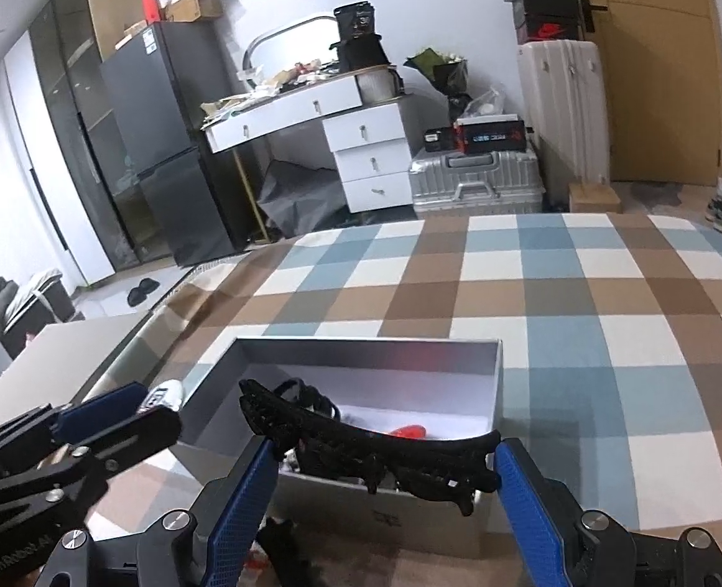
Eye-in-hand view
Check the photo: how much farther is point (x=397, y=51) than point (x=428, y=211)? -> approx. 26 cm
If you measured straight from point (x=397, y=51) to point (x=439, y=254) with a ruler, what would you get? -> approx. 170 cm
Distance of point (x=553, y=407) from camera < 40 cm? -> yes
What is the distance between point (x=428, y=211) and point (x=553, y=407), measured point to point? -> approx. 125 cm
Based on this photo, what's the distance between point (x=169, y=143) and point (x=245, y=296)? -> approx. 175 cm
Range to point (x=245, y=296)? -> approx. 48 cm
